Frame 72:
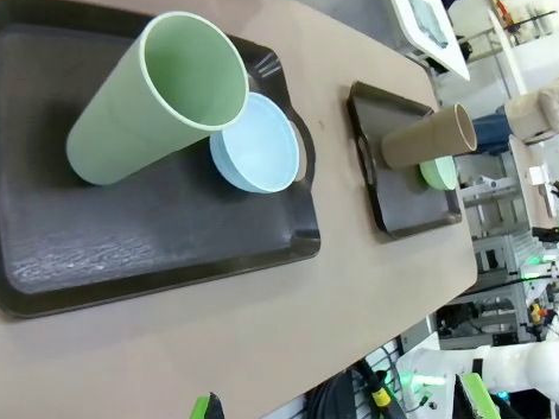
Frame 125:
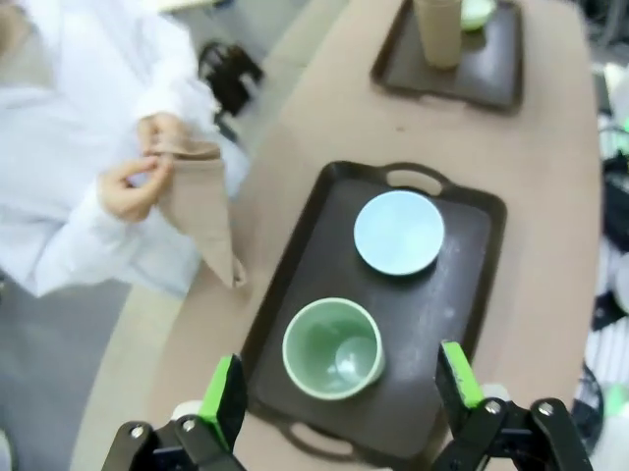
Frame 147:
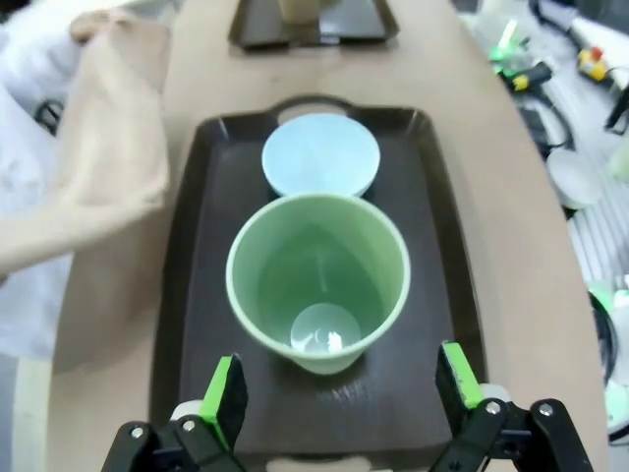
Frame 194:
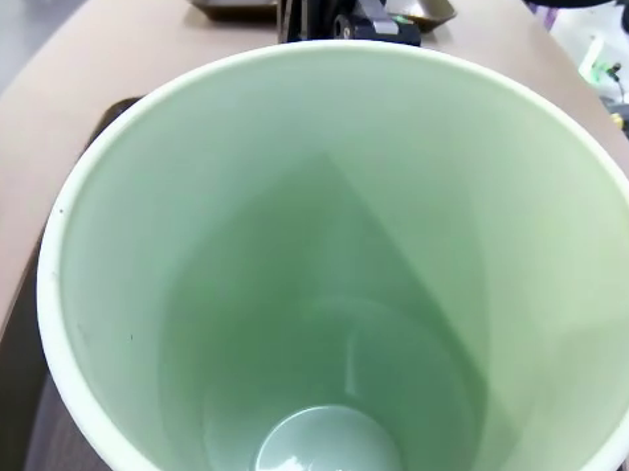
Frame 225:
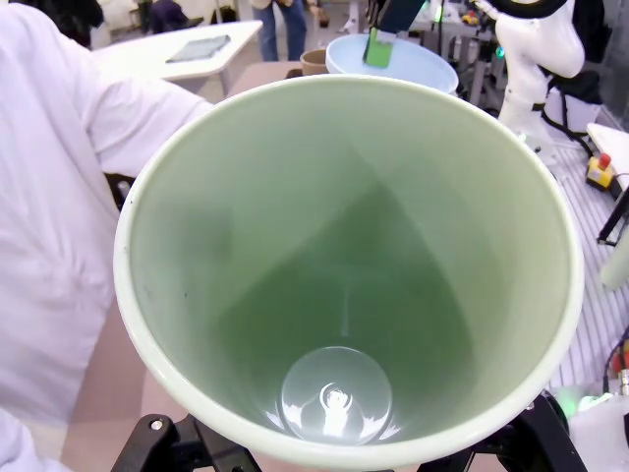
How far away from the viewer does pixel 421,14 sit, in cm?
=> I'd estimate 196 centimetres.
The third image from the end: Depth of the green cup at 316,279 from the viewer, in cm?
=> I'd estimate 27 centimetres.
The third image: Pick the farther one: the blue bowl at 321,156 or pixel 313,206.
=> Farther: the blue bowl at 321,156
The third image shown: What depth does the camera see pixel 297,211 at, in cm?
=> Around 19 centimetres.
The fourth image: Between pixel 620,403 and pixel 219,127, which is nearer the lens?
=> Pretty sure it's pixel 620,403.
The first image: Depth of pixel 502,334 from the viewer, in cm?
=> 210 centimetres from the camera.
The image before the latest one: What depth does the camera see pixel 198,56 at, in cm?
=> Pixel 198,56 sits about 41 centimetres away.
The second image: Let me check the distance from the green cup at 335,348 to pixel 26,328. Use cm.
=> Best guess: 246 centimetres.
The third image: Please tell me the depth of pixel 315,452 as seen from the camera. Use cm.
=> Pixel 315,452 sits about 26 centimetres away.
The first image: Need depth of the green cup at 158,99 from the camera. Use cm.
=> Approximately 24 centimetres.
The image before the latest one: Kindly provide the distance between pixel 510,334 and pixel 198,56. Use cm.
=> approx 39 centimetres
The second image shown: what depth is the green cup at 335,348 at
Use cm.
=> That's 43 centimetres.
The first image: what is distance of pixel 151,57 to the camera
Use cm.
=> Somewhere near 30 centimetres.
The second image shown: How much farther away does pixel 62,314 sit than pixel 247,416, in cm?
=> 133 centimetres more distance.
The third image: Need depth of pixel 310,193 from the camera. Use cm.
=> 19 centimetres.
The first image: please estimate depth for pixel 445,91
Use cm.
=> 424 centimetres from the camera.
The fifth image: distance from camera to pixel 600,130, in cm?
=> I'd estimate 90 centimetres.
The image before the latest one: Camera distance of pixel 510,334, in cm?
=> Roughly 12 centimetres from the viewpoint.
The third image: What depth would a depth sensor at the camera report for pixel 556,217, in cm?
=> It's 36 centimetres away.
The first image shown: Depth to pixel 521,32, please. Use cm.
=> 389 centimetres from the camera.
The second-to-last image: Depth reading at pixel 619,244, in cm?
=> Maybe 8 centimetres.
